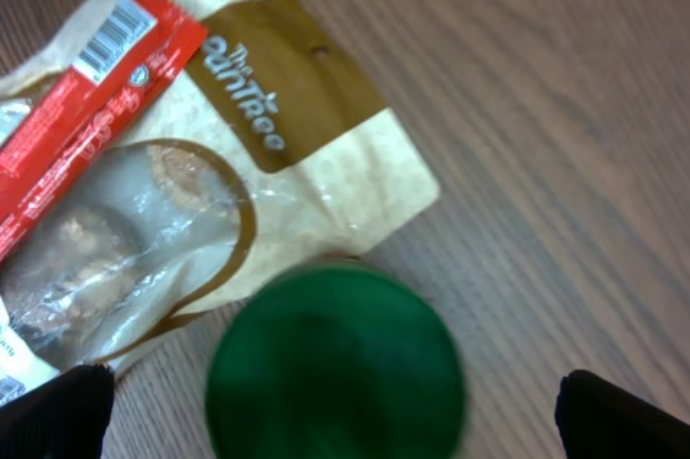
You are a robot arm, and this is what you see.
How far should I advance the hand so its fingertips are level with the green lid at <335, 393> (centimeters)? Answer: 1.2
